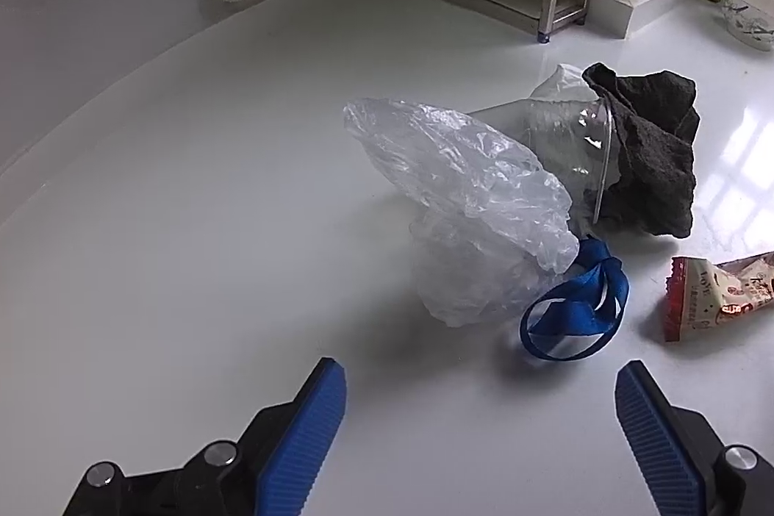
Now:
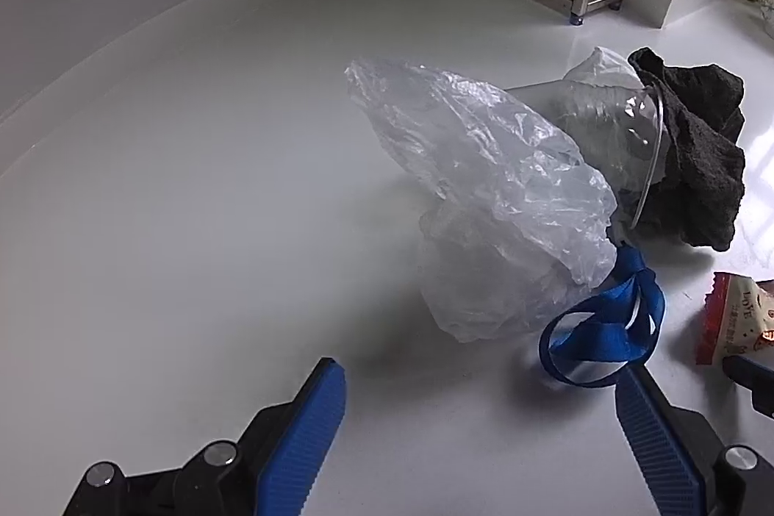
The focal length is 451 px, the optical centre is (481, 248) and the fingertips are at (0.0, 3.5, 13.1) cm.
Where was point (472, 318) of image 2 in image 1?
[457, 304]
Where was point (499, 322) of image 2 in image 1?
[481, 306]
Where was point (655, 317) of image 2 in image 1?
[619, 298]
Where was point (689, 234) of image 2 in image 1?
[649, 225]
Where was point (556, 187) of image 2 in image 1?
[517, 190]
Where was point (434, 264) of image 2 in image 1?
[424, 262]
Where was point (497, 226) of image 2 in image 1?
[471, 225]
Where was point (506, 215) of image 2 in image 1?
[475, 213]
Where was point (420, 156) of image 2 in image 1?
[405, 173]
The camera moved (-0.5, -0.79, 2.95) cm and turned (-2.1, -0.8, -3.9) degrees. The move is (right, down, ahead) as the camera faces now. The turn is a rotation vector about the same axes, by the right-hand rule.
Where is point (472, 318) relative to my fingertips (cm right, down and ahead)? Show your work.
Match in image 1: (457, 304)
Lens distortion: small
Without the rotation = (457, 304) rotated by (2.1, 0.8, 3.9) degrees = (460, 286)
Parallax in y = 286 - 318 = -32 px
Pixels from centre = 286 - 248 = 38 px
Depth = (focal length * move down - pixels from centre * move ahead) / parallax = (451 * (-0.79) - 38 * 2.95) / (-32) = (-356.29 - 112.1) / (-32) = -468.39 / (-32) = 14.6 cm
Right of the camera = (x - centre x) * depth / focal length = (472 - 481) * 14.6 / 451 = -0.3 cm
Down from the camera = (y - centre y) * depth / focal length = (318 - 248) * 14.6 / 451 = 2.3 cm
Offset = (right, down, depth) - fingertips = (-0.3, 2.3, 14.6) - (0.0, 3.5, 13.1) = (-0.3, -1.2, 1.5) cm
If I closed now, would that point be between the fingertips? no
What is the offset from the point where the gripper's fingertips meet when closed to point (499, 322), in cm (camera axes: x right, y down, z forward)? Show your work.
Match in image 1: (481, 306)
Lens distortion: small
Without the rotation = (481, 306) rotated by (2.1, 0.8, 3.9) degrees = (484, 289)
Parallax in y = 289 - 322 = -33 px
Pixels from centre = 289 - 248 = 41 px
Depth = (focal length * move down - pixels from centre * move ahead) / parallax = (451 * (-0.79) - 41 * 2.95) / (-33) = (-356.29 - 120.95) / (-33) = -477.24 / (-33) = 14.5 cm
Right of the camera = (x - centre x) * depth / focal length = (499 - 481) * 14.5 / 451 = 0.6 cm
Down from the camera = (y - centre y) * depth / focal length = (322 - 248) * 14.5 / 451 = 2.4 cm
Offset = (right, down, depth) - fingertips = (0.6, 2.4, 14.5) - (0.0, 3.5, 13.1) = (0.6, -1.1, 1.4) cm
If I closed now, would that point be between the fingertips? no
